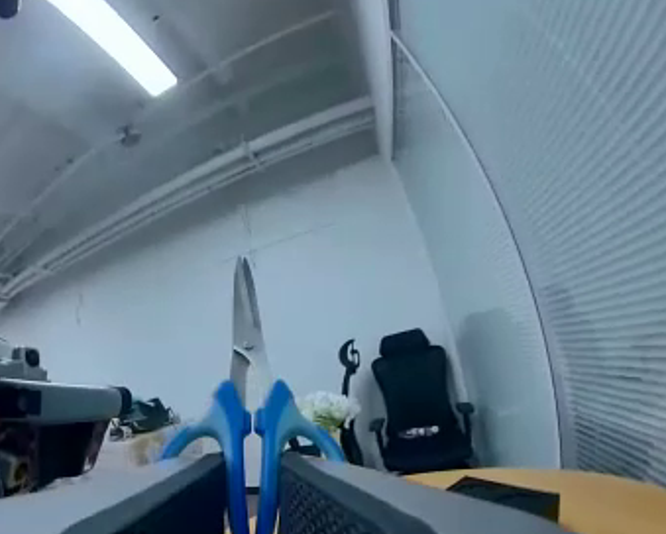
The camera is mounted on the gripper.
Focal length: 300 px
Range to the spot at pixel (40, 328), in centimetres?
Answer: 281.0 centimetres
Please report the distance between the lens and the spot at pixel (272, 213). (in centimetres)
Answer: 268.0 centimetres
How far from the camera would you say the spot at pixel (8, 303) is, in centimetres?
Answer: 308.7 centimetres
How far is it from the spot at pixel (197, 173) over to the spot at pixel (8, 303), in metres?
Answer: 4.532 metres
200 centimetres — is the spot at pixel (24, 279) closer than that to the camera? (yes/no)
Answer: no
